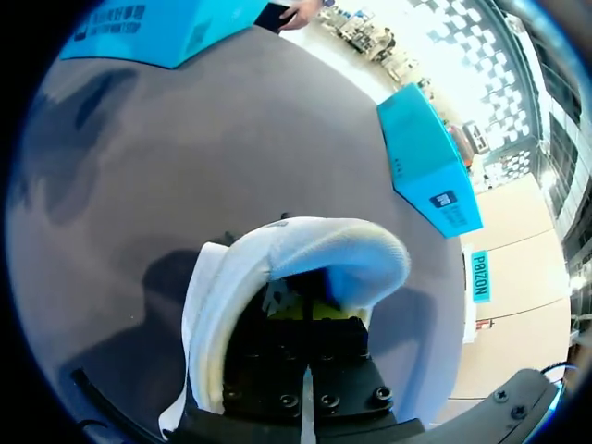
1. What's the depth of the surface at (211, 207) in this frame? Give it in centimeters.
14.3 centimetres.
2. What depth would a depth sensor at the camera report for the surface at (388, 336)? Give it in centimeters.
23.0 centimetres.
3. how far between the surface at (436, 305) and the surface at (268, 171)
Give it in centimeters.
45.0 centimetres.
4. camera-to-surface at (436, 305) minus camera-to-surface at (181, 143)? Give it in centimeters.
22.4 centimetres.
